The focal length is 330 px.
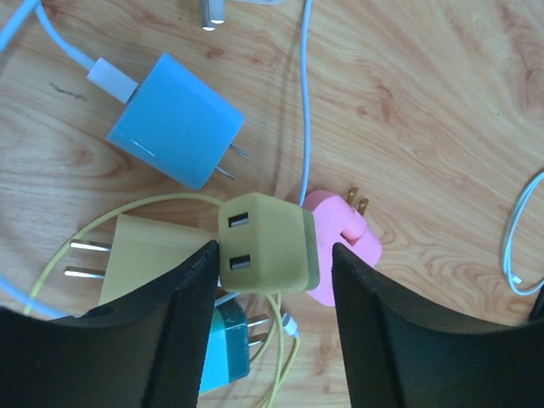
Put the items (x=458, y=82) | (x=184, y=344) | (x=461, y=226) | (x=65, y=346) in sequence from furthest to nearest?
(x=461, y=226), (x=458, y=82), (x=184, y=344), (x=65, y=346)

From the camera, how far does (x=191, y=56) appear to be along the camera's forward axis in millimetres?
154

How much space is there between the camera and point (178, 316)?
0.289 ft

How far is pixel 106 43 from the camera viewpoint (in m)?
0.138

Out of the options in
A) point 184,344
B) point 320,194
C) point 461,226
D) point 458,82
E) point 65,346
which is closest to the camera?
point 65,346

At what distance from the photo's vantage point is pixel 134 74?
146 millimetres

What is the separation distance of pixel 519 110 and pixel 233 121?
267 millimetres

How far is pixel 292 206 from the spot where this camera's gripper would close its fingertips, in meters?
0.025

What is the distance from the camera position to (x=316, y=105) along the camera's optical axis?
0.190 m

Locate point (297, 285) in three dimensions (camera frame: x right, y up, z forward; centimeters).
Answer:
(0.7, -3.0, 12.9)

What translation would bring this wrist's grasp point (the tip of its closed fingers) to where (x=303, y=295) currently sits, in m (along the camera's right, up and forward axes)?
(0.018, -0.038, 0.069)

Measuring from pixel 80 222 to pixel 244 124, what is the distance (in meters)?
0.091

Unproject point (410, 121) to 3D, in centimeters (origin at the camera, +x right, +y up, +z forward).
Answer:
(9.0, 5.8, 22.6)

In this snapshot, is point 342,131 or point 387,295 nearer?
point 387,295

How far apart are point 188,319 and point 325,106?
0.469 feet

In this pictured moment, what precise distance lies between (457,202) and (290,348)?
6.95 inches

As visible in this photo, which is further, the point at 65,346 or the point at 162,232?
the point at 162,232

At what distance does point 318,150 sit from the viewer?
0.648 feet

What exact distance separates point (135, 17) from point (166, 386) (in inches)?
5.63

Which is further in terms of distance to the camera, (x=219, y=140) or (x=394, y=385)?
(x=219, y=140)

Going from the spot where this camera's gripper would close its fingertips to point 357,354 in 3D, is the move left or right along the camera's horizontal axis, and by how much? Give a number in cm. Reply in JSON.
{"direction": "right", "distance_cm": 2.5}

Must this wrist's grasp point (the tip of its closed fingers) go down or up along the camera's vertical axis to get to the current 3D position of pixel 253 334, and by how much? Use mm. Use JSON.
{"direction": "down", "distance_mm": 59}

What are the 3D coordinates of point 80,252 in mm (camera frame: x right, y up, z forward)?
(-91, -21, 152)

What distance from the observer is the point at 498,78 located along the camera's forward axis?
0.257m

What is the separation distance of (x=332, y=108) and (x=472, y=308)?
25.1cm

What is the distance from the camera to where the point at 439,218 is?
26.3 cm

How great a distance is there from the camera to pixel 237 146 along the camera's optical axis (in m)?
0.174
